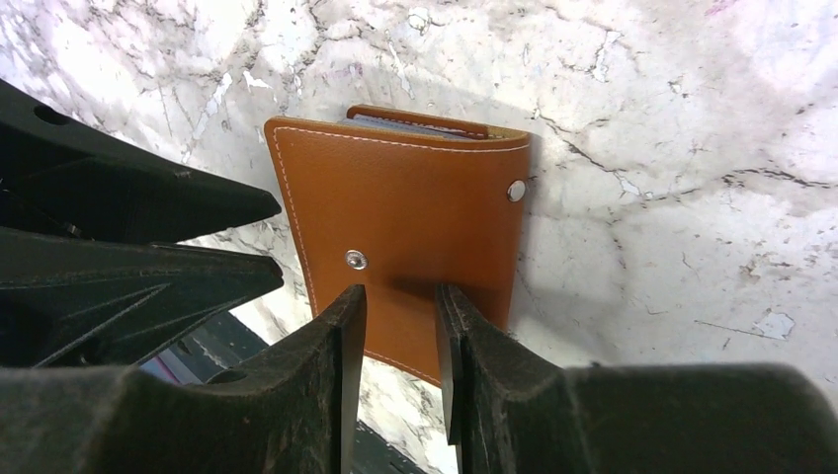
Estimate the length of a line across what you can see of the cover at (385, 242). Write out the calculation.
Real span ≈ 8.1 cm
Opposite edges: (291, 229), (516, 262)
Apparent span = √((516 − 291)² + (262 − 229)²) = 227 px
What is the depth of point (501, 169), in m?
0.12
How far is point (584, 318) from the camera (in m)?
0.14
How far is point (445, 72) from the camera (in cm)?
13.5
